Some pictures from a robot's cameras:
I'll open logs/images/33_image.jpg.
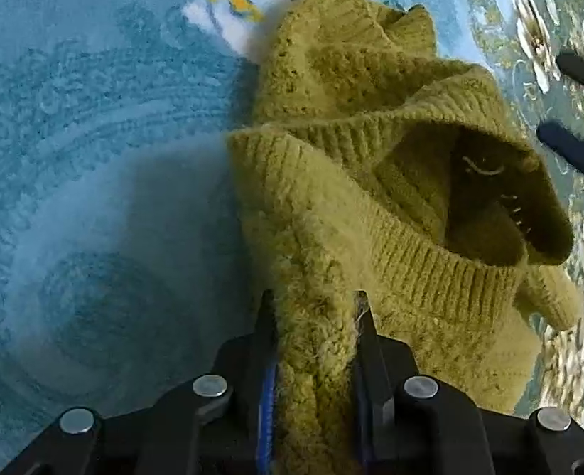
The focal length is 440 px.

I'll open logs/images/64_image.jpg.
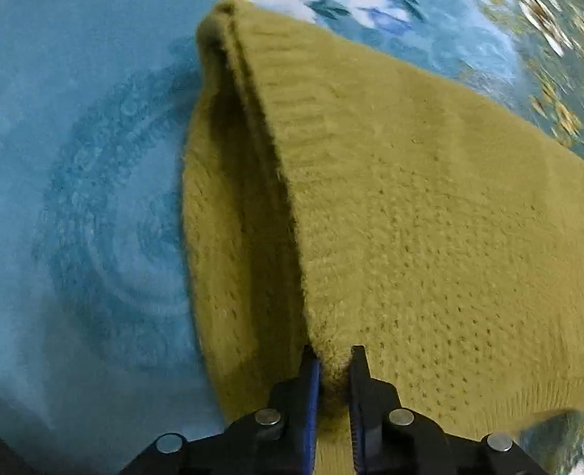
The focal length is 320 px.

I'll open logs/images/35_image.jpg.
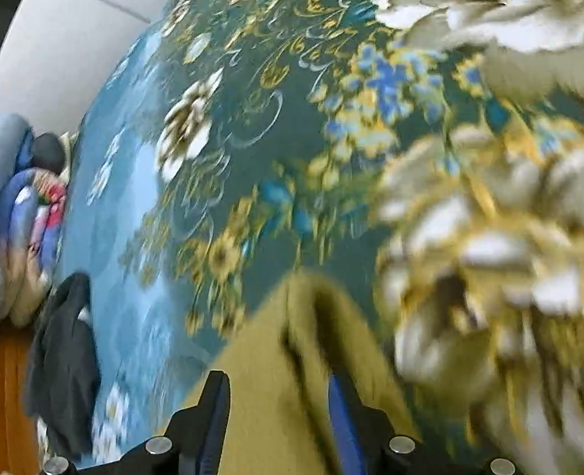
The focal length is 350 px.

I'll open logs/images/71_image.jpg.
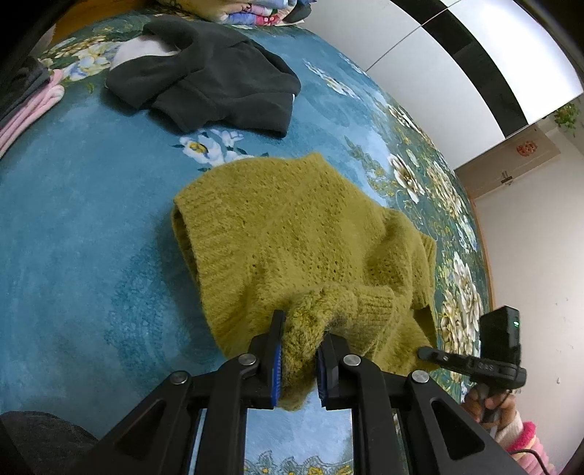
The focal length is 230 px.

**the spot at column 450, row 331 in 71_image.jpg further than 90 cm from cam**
no

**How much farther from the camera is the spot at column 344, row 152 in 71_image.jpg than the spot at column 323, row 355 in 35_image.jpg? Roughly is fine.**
23 cm

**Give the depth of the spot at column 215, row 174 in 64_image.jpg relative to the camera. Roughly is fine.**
16 cm

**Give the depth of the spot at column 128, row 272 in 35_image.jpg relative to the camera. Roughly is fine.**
44 cm

